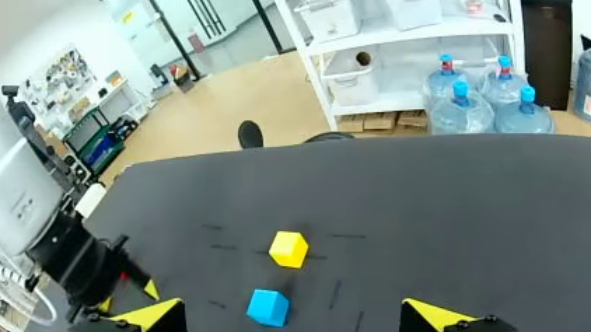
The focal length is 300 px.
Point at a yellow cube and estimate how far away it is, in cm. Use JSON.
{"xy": [289, 248], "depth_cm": 32.7}
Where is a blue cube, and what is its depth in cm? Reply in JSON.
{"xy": [268, 308], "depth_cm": 28.2}
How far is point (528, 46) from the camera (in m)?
1.007
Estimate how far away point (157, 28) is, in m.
3.490
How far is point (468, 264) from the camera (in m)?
0.260
